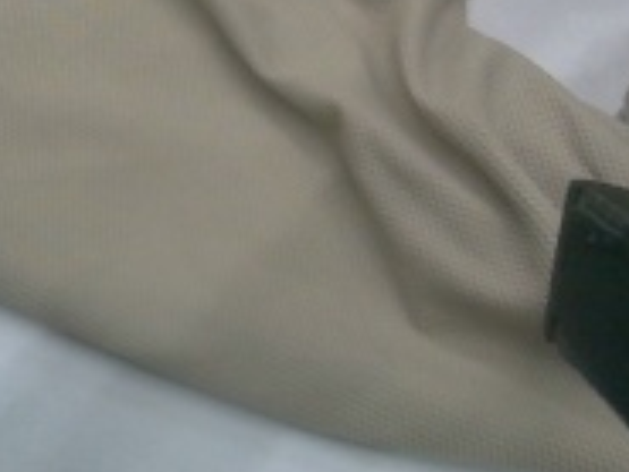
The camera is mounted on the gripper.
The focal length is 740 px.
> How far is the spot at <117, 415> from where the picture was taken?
about 12.4 centimeters
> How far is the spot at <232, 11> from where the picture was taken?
about 17.5 centimeters
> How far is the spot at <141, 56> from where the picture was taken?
about 16.4 centimeters
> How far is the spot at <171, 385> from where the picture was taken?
about 13.0 centimeters
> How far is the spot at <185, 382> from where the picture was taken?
about 13.1 centimeters
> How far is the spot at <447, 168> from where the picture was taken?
about 15.9 centimeters
